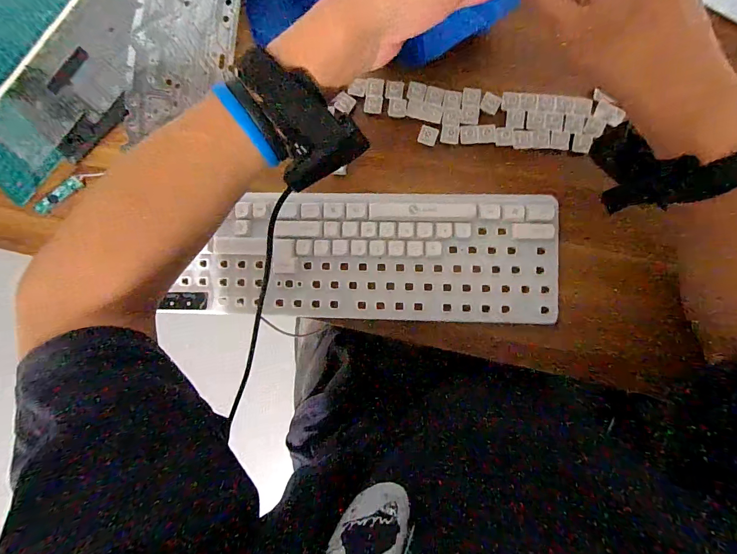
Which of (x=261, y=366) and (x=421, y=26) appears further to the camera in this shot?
(x=261, y=366)

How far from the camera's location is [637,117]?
0.243 m

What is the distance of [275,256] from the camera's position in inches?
14.19

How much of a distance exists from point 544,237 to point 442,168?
12.3 cm

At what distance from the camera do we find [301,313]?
361 millimetres

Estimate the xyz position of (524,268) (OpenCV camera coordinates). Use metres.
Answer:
(0.155, -0.008, 0.345)

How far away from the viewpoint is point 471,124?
35.3 cm

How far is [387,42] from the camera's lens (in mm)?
232

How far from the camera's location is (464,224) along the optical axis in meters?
0.348

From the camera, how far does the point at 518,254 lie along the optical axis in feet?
1.136

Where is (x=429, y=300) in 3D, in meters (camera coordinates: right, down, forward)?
(0.062, 0.024, 0.352)

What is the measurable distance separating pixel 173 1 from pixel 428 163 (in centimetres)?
31.6

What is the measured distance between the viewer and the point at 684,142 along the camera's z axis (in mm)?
233

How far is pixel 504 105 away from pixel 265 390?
0.466 m

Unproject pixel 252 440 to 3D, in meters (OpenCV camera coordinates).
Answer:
(-0.158, 0.223, 0.475)

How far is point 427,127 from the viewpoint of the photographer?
356mm

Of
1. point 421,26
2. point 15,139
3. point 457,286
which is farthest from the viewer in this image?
point 15,139

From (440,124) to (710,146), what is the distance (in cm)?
21.0

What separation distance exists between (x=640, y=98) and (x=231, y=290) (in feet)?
1.245

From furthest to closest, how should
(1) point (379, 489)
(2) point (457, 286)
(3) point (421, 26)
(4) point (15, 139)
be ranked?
(4) point (15, 139), (2) point (457, 286), (1) point (379, 489), (3) point (421, 26)

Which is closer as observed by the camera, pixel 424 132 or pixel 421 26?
pixel 421 26

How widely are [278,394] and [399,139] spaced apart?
0.392 meters
